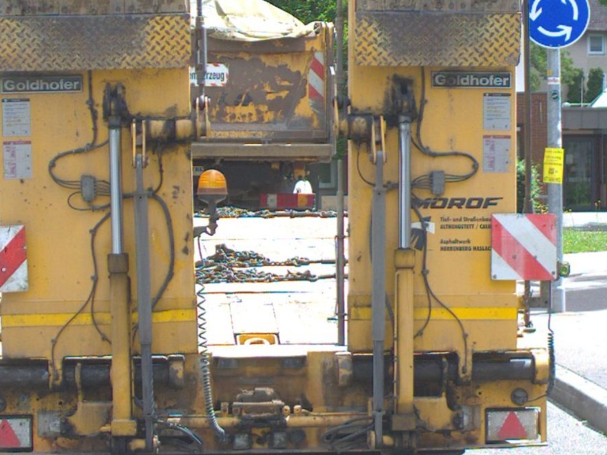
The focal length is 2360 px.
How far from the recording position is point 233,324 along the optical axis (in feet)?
35.3

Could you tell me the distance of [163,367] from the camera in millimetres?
9882

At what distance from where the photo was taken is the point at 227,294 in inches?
476

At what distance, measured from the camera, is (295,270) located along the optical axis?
1405 centimetres

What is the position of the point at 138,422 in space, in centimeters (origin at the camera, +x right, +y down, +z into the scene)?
(-69, 81, 986)

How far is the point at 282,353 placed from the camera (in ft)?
34.2

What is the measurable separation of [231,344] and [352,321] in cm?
81

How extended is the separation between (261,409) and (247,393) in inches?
6.5

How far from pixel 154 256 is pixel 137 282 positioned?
0.13 m

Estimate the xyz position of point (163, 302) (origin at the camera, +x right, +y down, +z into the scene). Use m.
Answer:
(-0.59, 0.31, 9.84)

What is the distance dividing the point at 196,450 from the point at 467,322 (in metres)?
1.29

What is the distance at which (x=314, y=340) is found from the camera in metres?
10.6

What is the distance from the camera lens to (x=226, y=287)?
40.4ft

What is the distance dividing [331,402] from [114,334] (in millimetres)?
1011

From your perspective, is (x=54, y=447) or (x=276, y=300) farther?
(x=276, y=300)

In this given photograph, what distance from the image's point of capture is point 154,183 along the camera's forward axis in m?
9.82

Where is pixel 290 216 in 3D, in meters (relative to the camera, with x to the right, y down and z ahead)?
(-0.11, -0.09, 18.33)

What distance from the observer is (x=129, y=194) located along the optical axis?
31.9 feet

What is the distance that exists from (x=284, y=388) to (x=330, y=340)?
444 mm
